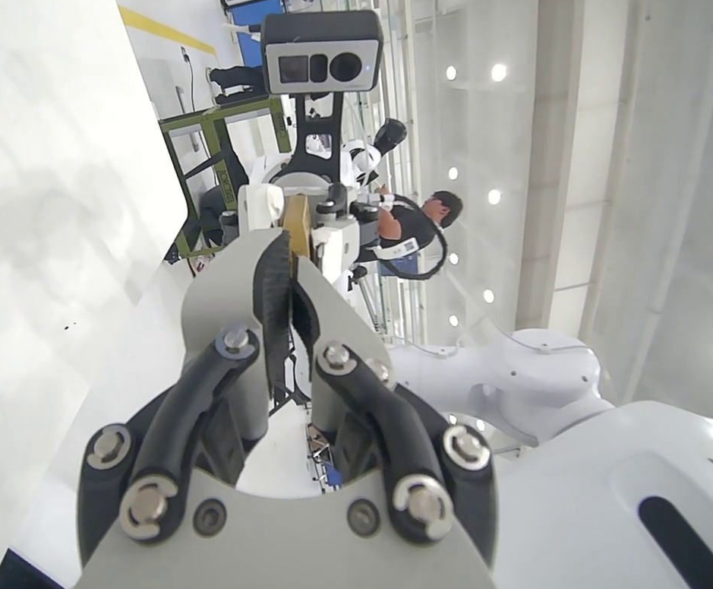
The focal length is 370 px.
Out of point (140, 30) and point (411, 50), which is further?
point (411, 50)

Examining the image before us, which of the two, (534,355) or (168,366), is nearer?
(534,355)

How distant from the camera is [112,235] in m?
0.347

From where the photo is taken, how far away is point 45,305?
9.50 inches

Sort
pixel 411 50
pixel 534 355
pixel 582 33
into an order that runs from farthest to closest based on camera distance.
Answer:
pixel 411 50
pixel 582 33
pixel 534 355

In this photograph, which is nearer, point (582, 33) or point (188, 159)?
point (188, 159)

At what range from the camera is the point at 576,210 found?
3.651 m

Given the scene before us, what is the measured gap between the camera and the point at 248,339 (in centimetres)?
8.8

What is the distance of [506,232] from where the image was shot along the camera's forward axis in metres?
4.828

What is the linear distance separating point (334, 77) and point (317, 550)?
227 millimetres

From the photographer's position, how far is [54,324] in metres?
0.248

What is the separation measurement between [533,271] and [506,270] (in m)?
0.410

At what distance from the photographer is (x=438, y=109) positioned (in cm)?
524.9

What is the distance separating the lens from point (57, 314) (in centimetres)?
25.3

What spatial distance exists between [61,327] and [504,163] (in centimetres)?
497.8

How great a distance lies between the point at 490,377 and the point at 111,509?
0.465 meters

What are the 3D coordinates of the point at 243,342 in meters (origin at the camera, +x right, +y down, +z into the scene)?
(-0.027, 0.012, 0.086)

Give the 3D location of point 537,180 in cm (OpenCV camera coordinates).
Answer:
(196.7, -124.6, 414.6)

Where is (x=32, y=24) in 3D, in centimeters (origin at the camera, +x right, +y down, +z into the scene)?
(-28.5, -23.9, 24.8)

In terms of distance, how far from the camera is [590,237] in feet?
12.477

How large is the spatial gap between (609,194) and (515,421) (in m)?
3.798

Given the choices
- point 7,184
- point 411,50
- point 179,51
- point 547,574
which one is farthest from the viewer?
point 411,50

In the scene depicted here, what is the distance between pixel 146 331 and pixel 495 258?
4.654 metres
